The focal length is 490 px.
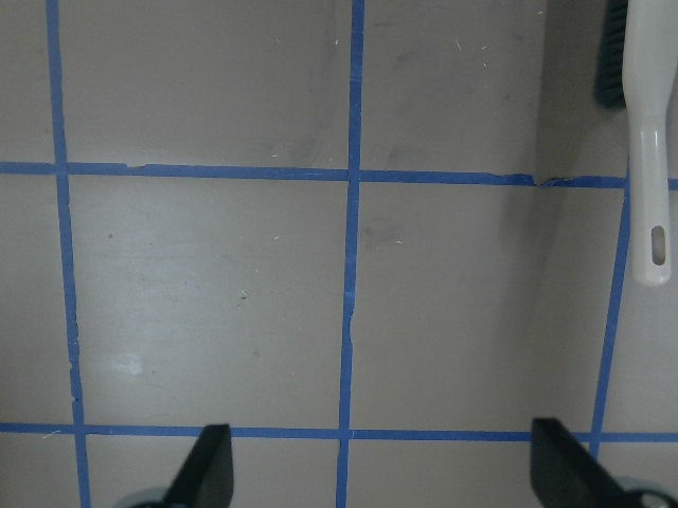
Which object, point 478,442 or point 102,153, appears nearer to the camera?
point 102,153

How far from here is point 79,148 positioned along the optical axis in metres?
0.41

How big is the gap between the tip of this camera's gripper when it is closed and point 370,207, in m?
0.28

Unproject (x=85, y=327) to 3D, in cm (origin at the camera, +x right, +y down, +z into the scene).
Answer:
(-22.7, 6.4, 43.6)

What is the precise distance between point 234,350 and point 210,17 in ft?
0.92

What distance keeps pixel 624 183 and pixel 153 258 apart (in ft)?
1.34

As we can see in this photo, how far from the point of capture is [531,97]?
1.325ft

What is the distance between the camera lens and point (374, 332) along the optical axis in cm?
44.1

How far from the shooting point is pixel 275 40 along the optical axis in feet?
1.29

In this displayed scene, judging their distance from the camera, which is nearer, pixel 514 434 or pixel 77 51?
pixel 77 51

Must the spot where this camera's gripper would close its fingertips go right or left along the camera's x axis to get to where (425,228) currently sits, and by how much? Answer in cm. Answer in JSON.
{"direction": "right", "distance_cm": 6.1}

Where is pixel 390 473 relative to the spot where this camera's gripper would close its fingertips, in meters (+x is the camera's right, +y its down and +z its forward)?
(0.035, 0.151, 0.309)

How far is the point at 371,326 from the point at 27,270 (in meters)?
0.30

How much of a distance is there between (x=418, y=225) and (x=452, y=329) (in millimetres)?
100

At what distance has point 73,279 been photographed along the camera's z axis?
0.43 metres

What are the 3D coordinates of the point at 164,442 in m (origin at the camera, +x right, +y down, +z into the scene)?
(-0.164, 0.175, 0.459)

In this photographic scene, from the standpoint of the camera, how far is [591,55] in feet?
1.30

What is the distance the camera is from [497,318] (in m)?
0.44

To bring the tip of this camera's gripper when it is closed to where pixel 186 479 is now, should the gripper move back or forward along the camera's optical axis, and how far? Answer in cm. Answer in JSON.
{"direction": "back", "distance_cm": 4.5}

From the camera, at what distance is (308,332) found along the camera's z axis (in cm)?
44.0

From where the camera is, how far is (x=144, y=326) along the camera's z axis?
0.44 metres

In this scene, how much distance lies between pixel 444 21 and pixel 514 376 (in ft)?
1.03

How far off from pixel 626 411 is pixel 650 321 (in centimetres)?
9.0

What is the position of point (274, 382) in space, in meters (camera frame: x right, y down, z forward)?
(-0.060, 0.116, 0.449)

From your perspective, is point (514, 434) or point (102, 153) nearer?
point (102, 153)
